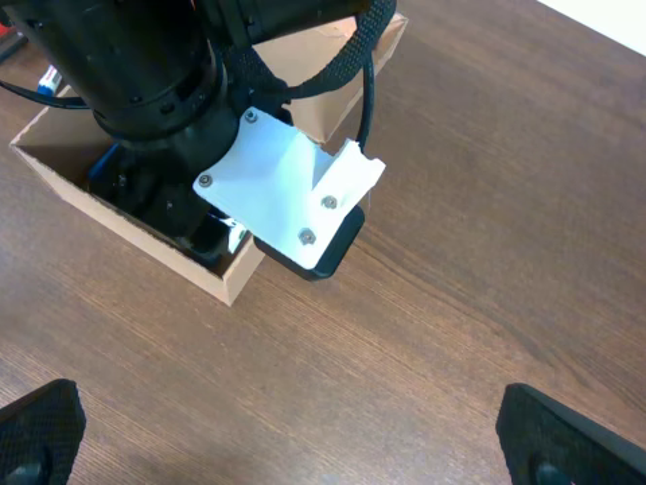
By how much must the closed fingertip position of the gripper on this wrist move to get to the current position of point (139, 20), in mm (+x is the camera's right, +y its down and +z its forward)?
(-51, -104, 38)

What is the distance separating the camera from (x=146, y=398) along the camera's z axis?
1.176ft

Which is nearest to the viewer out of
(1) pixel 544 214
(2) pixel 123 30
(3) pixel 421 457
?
(2) pixel 123 30

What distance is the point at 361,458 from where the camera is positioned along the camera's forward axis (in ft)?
1.23

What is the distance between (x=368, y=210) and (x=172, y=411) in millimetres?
259

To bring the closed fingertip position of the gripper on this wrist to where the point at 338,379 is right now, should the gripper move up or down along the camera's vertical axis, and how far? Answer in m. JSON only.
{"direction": "down", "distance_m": 0.087}

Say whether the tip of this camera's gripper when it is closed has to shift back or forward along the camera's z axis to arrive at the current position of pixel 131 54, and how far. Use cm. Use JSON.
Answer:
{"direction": "forward", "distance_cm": 4.4}

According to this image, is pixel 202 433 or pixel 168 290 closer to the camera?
pixel 202 433

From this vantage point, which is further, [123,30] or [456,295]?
[456,295]

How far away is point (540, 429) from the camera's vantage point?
8.3cm

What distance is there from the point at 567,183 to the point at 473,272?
0.16 metres

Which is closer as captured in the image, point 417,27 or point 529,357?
point 529,357

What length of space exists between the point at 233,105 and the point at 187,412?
0.27 m

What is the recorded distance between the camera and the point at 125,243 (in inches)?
15.52

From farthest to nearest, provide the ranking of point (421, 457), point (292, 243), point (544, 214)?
point (544, 214) → point (421, 457) → point (292, 243)

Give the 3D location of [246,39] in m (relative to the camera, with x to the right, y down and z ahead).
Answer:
(-0.026, -0.068, 0.146)

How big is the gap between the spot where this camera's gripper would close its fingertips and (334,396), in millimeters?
308

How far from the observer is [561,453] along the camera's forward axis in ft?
0.25

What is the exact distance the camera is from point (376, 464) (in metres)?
0.37

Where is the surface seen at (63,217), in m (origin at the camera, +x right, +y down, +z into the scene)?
(-0.243, -0.023, 0.392)

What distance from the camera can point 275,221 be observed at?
19.4cm

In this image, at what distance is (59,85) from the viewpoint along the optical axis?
427mm

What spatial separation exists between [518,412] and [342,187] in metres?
0.13

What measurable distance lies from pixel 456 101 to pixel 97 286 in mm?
424

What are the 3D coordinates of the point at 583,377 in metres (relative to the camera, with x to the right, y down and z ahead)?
(0.245, 0.128, 0.429)

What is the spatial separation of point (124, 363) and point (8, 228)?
16.8 centimetres

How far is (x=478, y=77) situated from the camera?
1.703 feet
